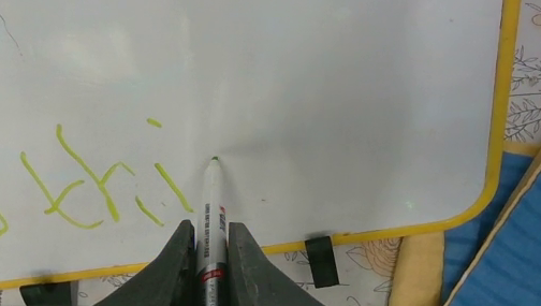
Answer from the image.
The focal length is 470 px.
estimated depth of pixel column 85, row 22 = 17.3 cm
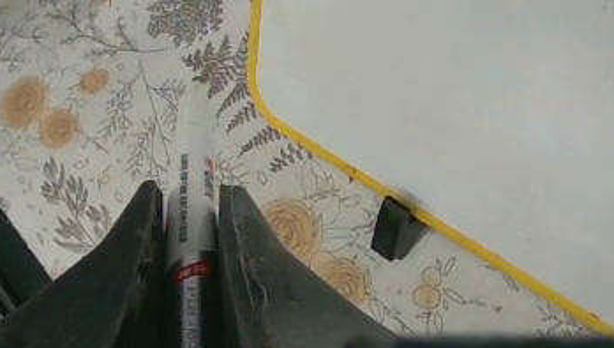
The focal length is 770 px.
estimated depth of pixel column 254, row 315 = 8.4 cm
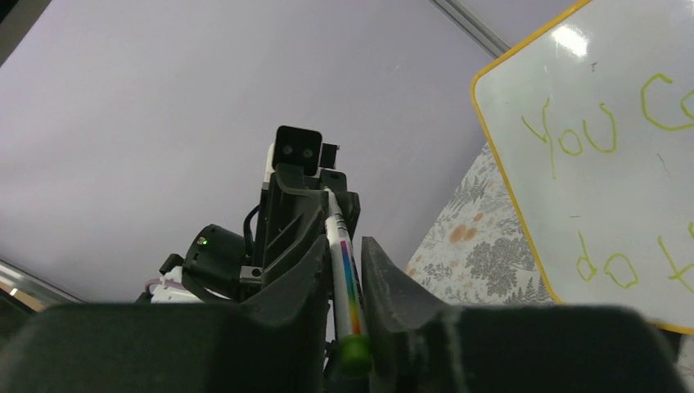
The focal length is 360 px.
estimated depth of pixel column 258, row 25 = 76.9 cm
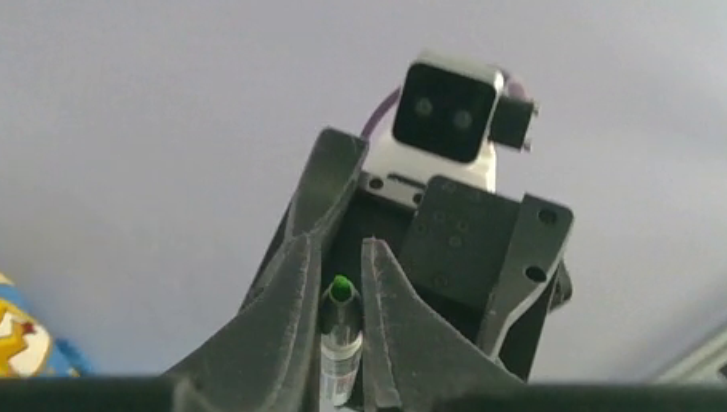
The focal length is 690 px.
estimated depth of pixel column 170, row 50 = 79.5 cm
